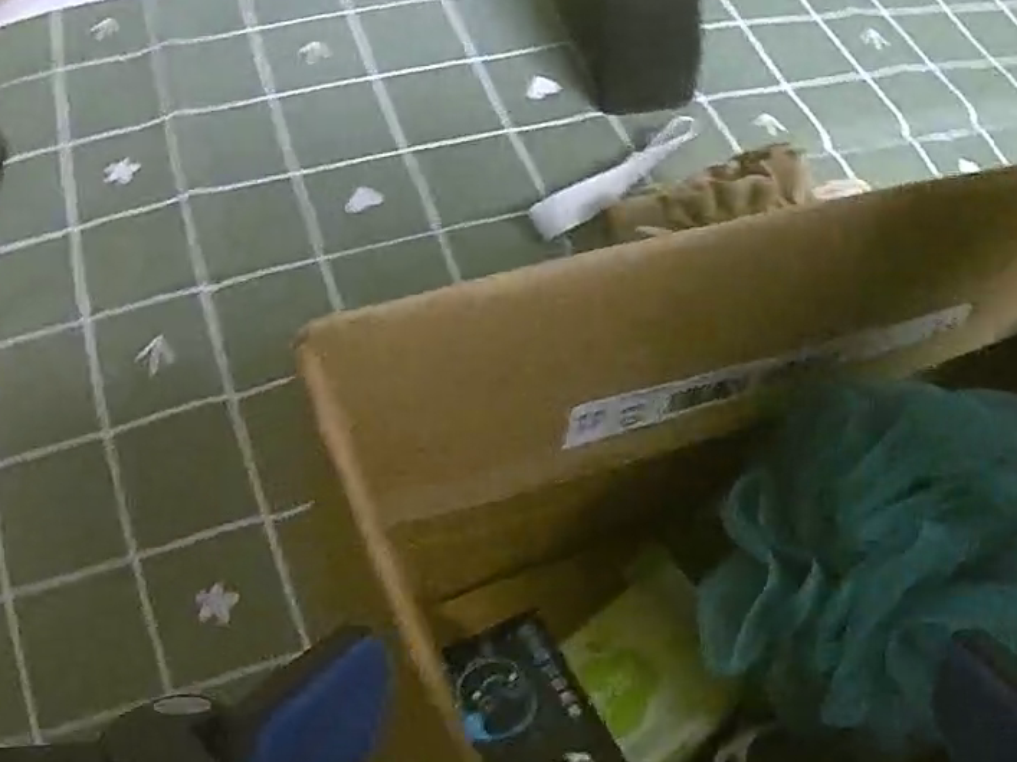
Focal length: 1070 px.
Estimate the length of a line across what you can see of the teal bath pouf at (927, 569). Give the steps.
Actual size ≈ 10.5 cm
Edges: (871, 753), (983, 390)
Size in the image = √((983 − 871)² + (753 − 390)²) = 380 px
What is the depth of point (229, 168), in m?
0.412
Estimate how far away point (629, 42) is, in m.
0.453
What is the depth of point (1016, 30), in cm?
59.4
